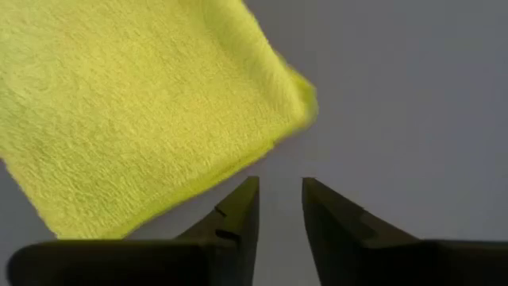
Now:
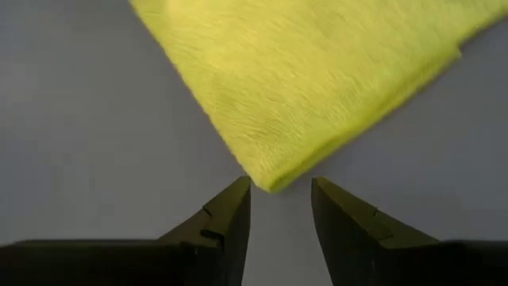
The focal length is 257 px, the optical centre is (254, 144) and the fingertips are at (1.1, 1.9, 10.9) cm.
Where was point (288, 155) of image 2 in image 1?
[117, 223]
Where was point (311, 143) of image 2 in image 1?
[144, 211]
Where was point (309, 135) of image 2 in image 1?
[143, 202]
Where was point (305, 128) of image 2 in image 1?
[139, 193]
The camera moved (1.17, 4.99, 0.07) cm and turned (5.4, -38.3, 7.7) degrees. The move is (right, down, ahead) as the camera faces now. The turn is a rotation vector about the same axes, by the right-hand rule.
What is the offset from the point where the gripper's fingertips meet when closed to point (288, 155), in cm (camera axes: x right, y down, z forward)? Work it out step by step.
Match in image 1: (117, 223)
Lens distortion: small
Corrected for the turn = (117, 223) rotated by (-5.4, 38.3, -7.7) degrees = (311, 247)
Disparity in y = 247 − 155 = 92 px
Pixels from centre = 247 − 144 = 103 px
Depth = (focal length × move down − pixels from centre × move ahead) ÷ disparity = (257 × 4.99 − 103 × 0.07) ÷ 92 = (1282.43 − 7.21) ÷ 92 = 1275.22 ÷ 92 = 13.9 cm
Right of the camera = (x − centre x) × depth ÷ focal length = (288 − 254) × 13.9 ÷ 257 = 1.8 cm
Down from the camera = (y − centre y) × depth ÷ focal length = (155 − 144) × 13.9 ÷ 257 = 0.6 cm
Offset = (right, down, depth) − fingertips = (1.8, 0.6, 13.9) − (1.1, 1.9, 10.9) = (0.7, -1.3, 3.0) cm
Is that point where the fingertips would close? no
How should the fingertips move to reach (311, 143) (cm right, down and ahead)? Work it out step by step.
Match in image 1: (144, 211)
Lens distortion: small
Corrected for the turn = (144, 211) rotated by (-5.4, 38.3, -7.7) degrees = (334, 238)
Disparity in y = 238 − 143 = 95 px
Pixels from centre = 238 − 144 = 94 px
Depth = (focal length × move down − pixels from centre × move ahead) ÷ disparity = (257 × 4.99 − 94 × 0.07) ÷ 95 = (1282.43 − 6.58) ÷ 95 = 1275.85 ÷ 95 = 13.4 cm
Right of the camera = (x − centre x) × depth ÷ focal length = (311 − 254) × 13.4 ÷ 257 = 3.0 cm
Down from the camera = (y − centre y) × depth ÷ focal length = (143 − 144) × 13.4 ÷ 257 = -0.1 cm
Offset = (right, down, depth) − fingertips = (3.0, -0.1, 13.4) − (1.1, 1.9, 10.9) = (1.9, -2.0, 2.5) cm
Is that point where the fingertips would close? no
